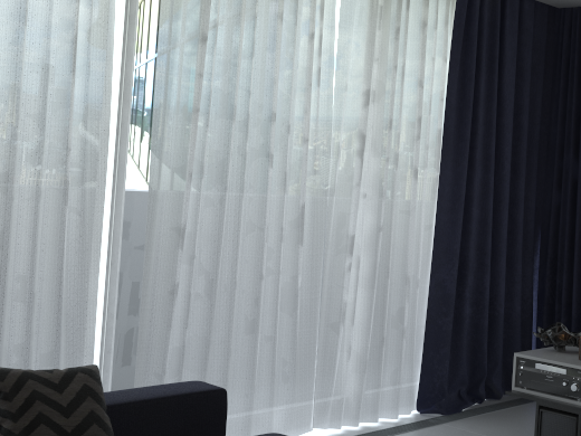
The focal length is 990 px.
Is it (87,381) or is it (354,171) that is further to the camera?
(354,171)

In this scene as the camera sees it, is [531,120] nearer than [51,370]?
No

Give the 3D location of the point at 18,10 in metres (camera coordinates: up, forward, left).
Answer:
(0.79, 3.80, 1.03)

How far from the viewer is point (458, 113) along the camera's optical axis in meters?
5.78

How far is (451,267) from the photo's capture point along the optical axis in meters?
5.79

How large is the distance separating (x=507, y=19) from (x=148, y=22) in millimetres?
2538

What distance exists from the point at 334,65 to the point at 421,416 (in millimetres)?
2061

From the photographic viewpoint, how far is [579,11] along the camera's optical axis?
626 centimetres

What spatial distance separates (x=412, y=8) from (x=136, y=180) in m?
1.95

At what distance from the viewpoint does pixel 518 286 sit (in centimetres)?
627

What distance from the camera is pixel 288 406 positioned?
4.97m

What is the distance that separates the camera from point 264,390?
487 cm

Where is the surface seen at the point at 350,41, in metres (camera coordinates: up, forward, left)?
(0.91, 5.07, -0.31)

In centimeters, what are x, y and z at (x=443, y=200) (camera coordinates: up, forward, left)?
(10, 572, -89)

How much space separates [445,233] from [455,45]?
3.61 feet

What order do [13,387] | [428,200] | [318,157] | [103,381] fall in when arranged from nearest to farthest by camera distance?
1. [13,387]
2. [103,381]
3. [318,157]
4. [428,200]

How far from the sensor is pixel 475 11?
5746mm

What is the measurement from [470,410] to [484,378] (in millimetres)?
271

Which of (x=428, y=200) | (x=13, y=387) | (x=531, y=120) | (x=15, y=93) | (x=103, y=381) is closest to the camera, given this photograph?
(x=13, y=387)

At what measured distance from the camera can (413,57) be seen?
5.45 meters

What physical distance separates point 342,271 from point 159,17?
161cm

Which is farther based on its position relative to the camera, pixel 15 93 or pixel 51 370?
pixel 15 93

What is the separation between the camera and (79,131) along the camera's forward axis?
160 inches
